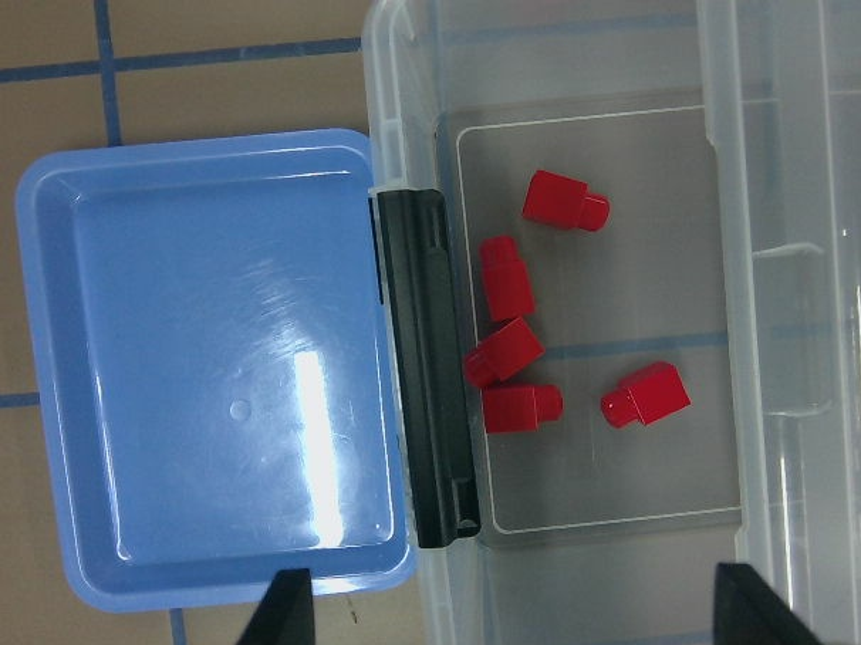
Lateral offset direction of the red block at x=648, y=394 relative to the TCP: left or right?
right

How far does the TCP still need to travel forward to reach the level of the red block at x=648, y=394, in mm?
~311 millimetres

